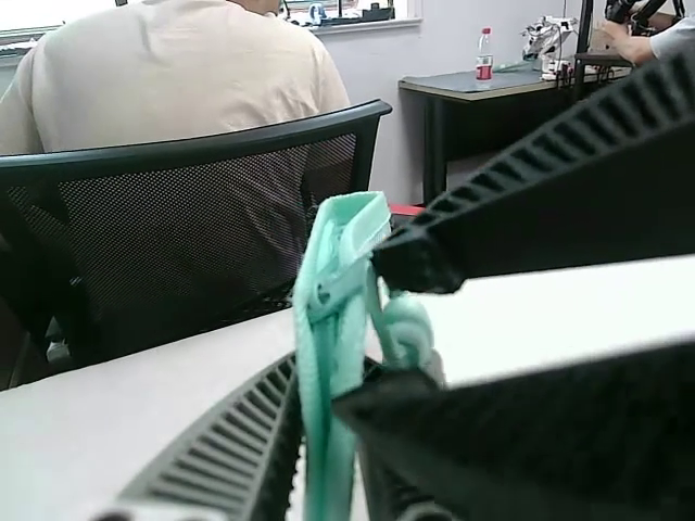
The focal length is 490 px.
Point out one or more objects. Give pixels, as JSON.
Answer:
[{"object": "teal pouch", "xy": [342, 261]}, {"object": "mesh chair", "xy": [185, 206]}]

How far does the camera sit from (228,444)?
8.6 cm

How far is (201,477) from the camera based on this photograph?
0.080 metres

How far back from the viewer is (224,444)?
86 mm
